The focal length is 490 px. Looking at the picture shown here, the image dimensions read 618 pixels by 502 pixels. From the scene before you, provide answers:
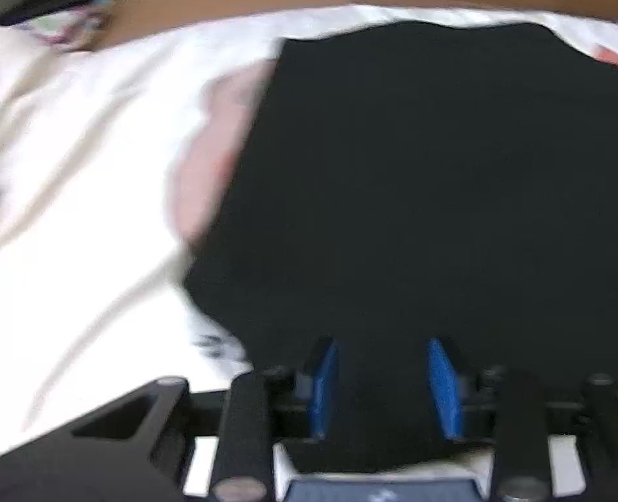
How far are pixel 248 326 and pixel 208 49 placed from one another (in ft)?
0.806

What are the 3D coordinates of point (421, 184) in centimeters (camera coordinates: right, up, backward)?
(6.0, 3.6, -25.4)

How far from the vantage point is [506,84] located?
302mm

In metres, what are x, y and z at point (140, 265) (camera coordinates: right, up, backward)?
(-0.091, -0.008, -0.250)

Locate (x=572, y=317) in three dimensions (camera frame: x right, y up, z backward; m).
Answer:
(0.121, -0.032, -0.199)

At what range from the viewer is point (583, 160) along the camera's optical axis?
253 mm

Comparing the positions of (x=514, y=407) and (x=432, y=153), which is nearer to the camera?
(x=514, y=407)

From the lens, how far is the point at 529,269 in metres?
0.217

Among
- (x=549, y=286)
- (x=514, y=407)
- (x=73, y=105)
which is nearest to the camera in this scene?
(x=514, y=407)

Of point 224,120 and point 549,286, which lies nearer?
point 549,286

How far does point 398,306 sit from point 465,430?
0.117 meters

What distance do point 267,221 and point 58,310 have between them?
0.422 feet

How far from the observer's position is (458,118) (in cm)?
28.2

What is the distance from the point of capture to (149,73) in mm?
351

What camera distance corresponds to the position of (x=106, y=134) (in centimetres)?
31.9

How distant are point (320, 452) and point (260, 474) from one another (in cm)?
12.1

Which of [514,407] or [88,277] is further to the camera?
[88,277]

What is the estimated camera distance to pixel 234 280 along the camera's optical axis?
0.769 feet

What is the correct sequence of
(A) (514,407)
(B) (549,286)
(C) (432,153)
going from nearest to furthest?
1. (A) (514,407)
2. (B) (549,286)
3. (C) (432,153)

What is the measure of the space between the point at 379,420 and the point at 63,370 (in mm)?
158

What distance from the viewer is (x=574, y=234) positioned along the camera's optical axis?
22.5 centimetres

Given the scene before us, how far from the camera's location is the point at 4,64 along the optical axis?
324 millimetres
